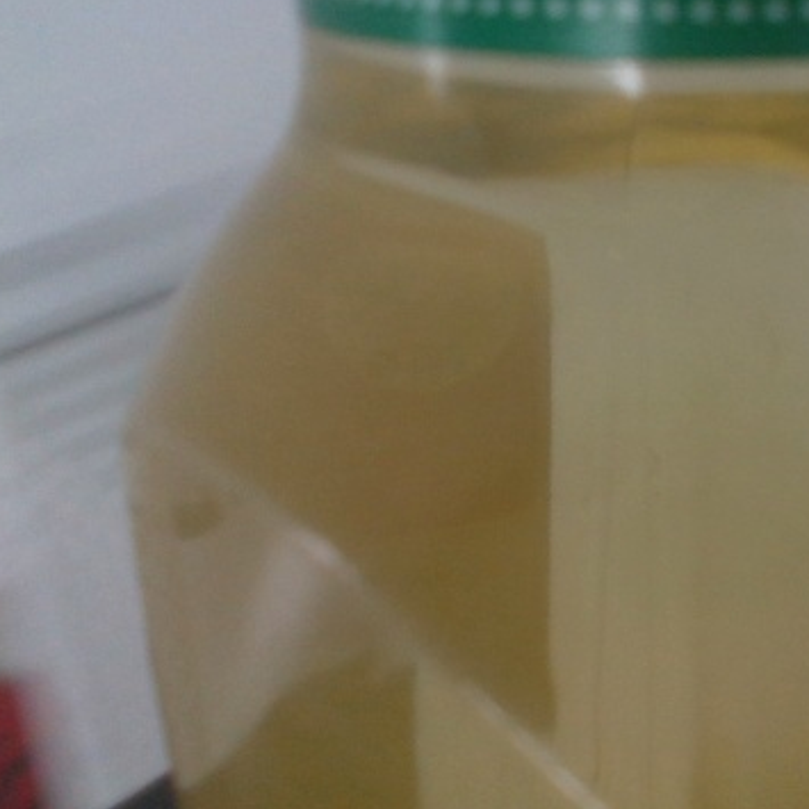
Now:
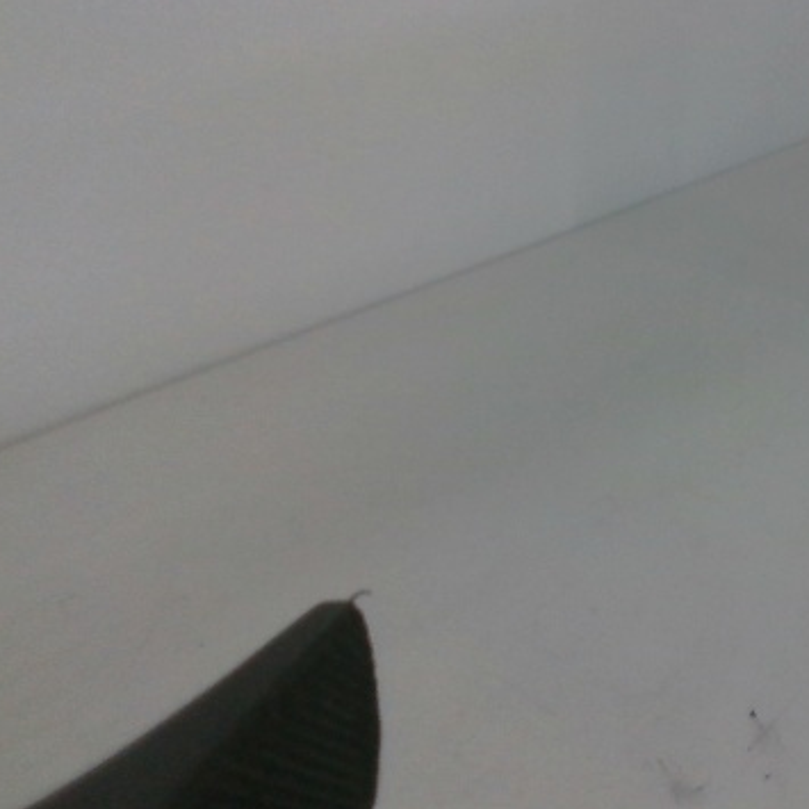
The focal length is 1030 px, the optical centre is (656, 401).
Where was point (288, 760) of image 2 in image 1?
on the gripper
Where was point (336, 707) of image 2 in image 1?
on the gripper
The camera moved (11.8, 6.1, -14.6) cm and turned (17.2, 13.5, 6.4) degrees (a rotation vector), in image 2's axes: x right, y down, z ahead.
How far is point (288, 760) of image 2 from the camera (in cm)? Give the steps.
Same point in image 1: it moves with the camera, so can't triangulate
Depth: about 9.3 cm
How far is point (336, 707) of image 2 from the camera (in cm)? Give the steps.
Same point in image 1: it moves with the camera, so can't triangulate
Depth: about 10.5 cm
